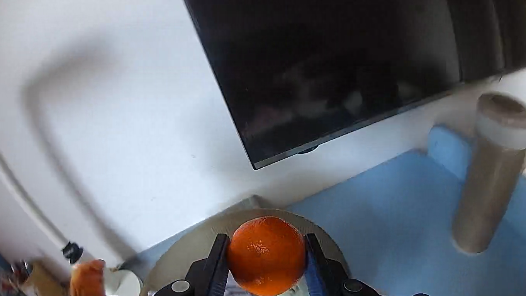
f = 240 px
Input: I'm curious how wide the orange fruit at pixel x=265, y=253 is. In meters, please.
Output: 0.036 meters
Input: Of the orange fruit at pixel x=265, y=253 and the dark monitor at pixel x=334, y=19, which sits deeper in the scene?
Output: The dark monitor
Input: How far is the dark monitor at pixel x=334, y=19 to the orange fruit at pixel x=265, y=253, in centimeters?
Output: 21.6 centimeters
